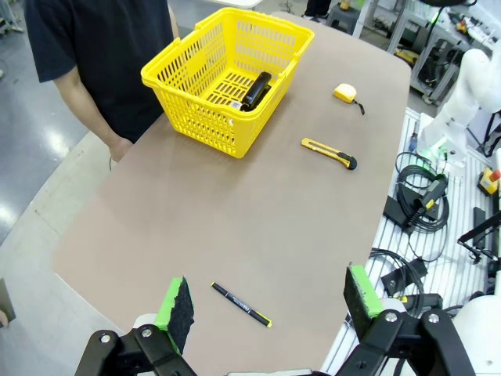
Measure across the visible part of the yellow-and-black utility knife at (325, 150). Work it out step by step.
Actual size ≈ 14.4 cm
Edges: (303, 139), (356, 165)
Apparent size = √((356 − 303)² + (165 − 139)²) = 59 px
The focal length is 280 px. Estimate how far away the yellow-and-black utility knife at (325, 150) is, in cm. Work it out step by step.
Depth = focal length × actual size / apparent size = 280 × 14.4 / 59 = 68.3 cm
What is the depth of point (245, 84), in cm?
75.3
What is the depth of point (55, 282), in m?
1.27
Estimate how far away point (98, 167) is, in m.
1.62
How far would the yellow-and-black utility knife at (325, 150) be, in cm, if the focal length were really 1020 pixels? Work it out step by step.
Depth = focal length × actual size / apparent size = 1020 × 14.4 / 59 = 248.9 cm
